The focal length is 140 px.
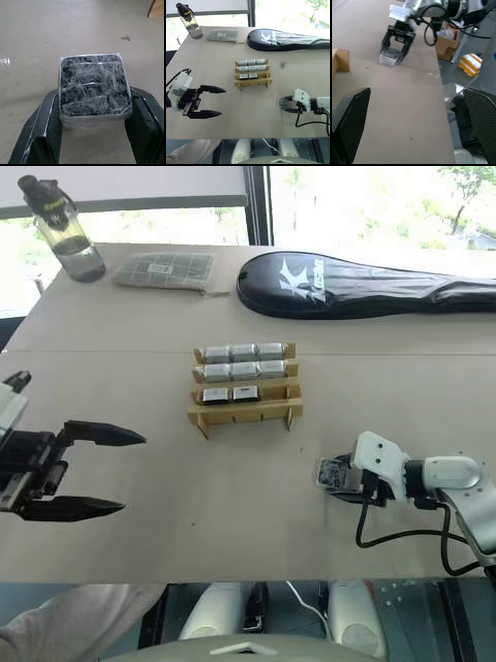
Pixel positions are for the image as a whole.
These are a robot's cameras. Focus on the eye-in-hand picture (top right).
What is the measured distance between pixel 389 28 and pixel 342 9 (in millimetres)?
298

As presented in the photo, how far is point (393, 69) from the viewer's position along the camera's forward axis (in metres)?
0.305

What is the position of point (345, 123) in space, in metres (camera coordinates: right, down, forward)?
(-0.032, 0.019, 0.061)

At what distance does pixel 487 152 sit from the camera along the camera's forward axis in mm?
76

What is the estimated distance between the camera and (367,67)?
11.38 inches

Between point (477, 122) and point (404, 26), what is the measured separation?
289mm

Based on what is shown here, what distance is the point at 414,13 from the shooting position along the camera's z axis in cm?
31.9

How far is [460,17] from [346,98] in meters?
0.391

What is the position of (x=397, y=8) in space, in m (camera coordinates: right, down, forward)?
(-0.038, -0.165, 0.297)

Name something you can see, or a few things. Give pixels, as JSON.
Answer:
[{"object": "cardboard box", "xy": [446, 42]}]

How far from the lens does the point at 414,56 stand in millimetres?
364

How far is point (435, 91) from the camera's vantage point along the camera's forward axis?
287 millimetres

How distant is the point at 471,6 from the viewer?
1.150 feet

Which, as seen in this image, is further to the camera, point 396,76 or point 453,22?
point 453,22

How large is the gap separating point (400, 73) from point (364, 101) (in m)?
0.217

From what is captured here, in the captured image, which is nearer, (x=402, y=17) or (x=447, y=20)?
(x=402, y=17)

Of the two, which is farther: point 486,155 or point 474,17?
point 474,17

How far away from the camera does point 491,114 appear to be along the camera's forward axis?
2.91 inches
